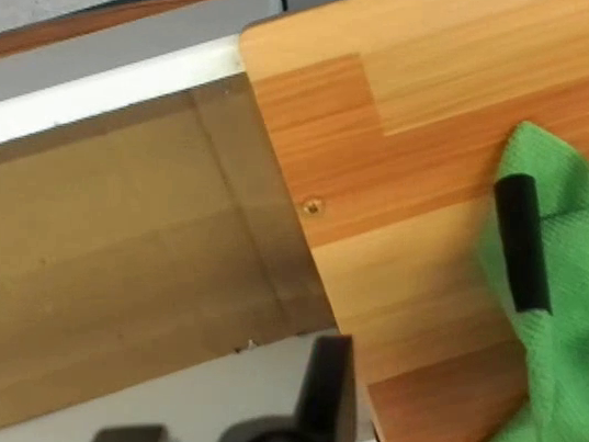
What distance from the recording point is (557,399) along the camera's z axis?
0.718 ft

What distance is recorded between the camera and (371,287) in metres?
0.293

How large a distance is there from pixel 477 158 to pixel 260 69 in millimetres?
78

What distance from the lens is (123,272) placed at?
1.308 ft

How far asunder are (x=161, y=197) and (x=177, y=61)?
4.26 inches

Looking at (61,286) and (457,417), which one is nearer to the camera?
(457,417)

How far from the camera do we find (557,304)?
0.754ft

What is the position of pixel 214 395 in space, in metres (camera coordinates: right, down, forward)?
(-0.038, 0.084, 0.396)

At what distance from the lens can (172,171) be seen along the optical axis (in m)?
0.374

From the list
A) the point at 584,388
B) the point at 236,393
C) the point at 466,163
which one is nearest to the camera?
the point at 584,388

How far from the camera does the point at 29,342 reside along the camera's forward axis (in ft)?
1.357

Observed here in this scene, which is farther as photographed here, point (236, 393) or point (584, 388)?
point (236, 393)

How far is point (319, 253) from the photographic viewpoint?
290 millimetres

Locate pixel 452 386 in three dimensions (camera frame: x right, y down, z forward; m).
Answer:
(0.061, 0.065, 0.306)

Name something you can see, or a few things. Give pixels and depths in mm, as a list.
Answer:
- short black strip (522, 247): 219 mm

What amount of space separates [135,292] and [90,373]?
0.053 metres

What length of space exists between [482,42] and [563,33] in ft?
0.090

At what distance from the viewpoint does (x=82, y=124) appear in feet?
1.179
